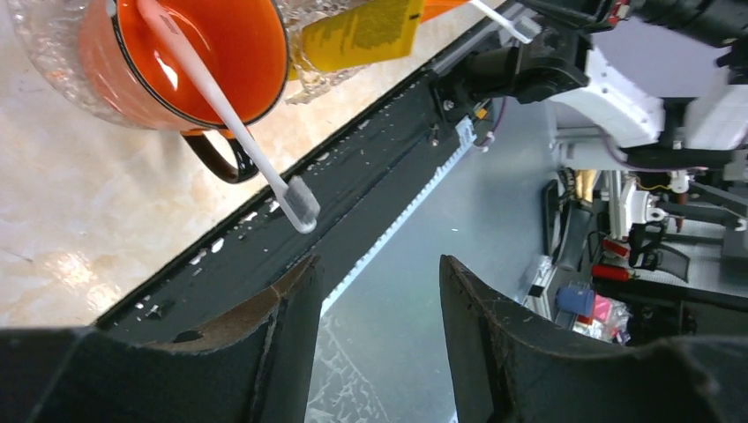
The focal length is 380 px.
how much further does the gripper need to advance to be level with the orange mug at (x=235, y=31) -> 149 millimetres.
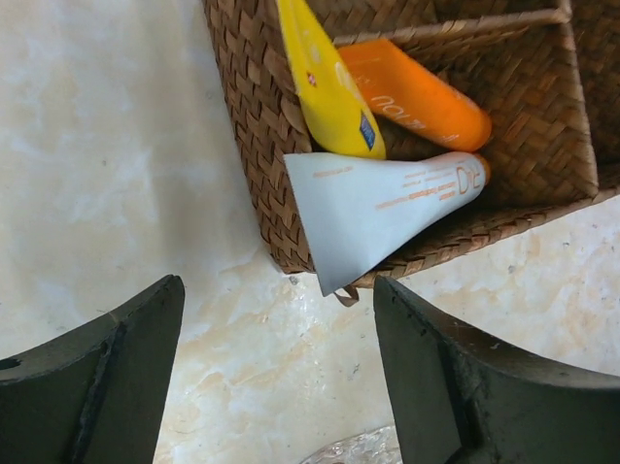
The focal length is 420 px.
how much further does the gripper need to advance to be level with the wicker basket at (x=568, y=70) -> 110 millimetres.
